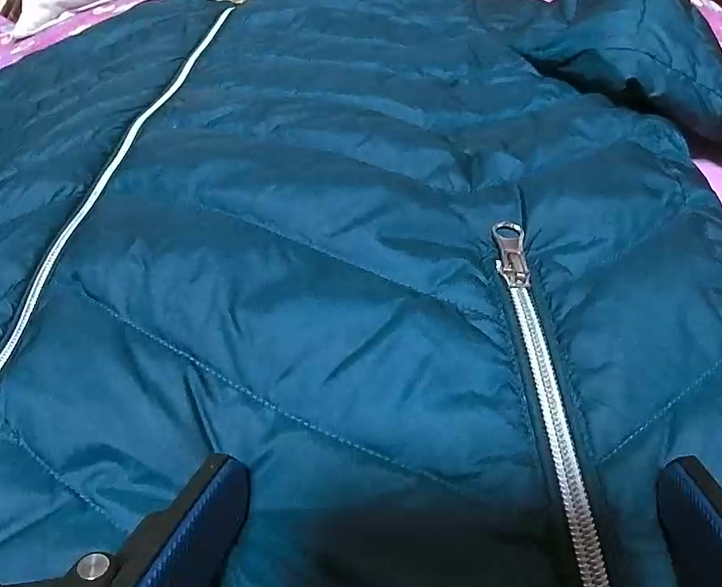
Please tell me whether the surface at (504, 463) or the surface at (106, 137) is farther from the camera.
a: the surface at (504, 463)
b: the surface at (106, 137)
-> b
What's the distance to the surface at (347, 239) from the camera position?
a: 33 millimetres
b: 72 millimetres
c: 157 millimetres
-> c
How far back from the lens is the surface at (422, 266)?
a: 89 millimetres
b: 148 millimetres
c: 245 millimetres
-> b
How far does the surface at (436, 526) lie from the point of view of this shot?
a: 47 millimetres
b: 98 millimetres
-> b
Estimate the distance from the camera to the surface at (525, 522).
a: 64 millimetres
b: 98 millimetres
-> b
